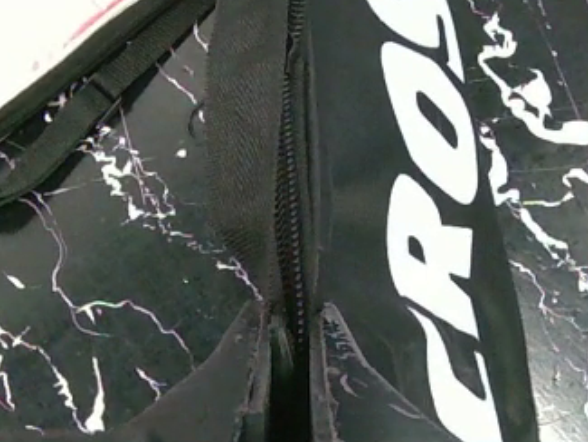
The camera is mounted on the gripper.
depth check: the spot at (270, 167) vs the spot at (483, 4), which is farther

The spot at (483, 4)

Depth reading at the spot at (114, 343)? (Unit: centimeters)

33.0 centimeters

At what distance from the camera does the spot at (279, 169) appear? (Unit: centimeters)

14.2 centimeters

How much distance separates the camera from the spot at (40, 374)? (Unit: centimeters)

33.1 centimeters

